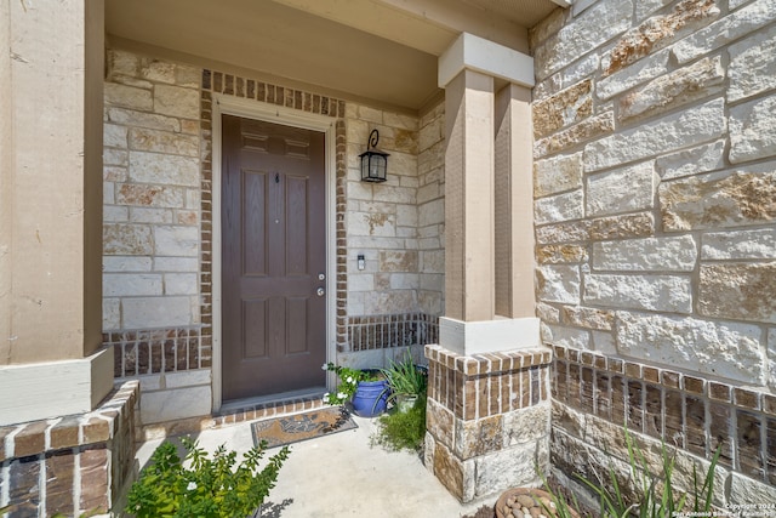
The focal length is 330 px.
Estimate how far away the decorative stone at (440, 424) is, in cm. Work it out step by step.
Edges: (428, 397), (452, 446)
Physical size ~ 28.7 cm
Apparent size = sqrt((452 - 428)**2 + (446 - 397)**2) = 55 px
Depth = focal length * physical size / apparent size = 330 * 28.7 / 55 = 172.2 cm
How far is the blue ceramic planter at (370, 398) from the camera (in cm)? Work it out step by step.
Edges: (352, 398), (387, 398)
Physical size ~ 25.6 cm
Apparent size = 387 - 352 = 35 px
Depth = focal length * physical size / apparent size = 330 * 25.6 / 35 = 241.4 cm
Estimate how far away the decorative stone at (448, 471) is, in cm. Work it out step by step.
Edges: (437, 442), (462, 501)
Physical size ~ 32.0 cm
Apparent size = sqrt((462 - 437)**2 + (501 - 442)**2) = 64 px
Depth = focal length * physical size / apparent size = 330 * 32.0 / 64 = 165.0 cm
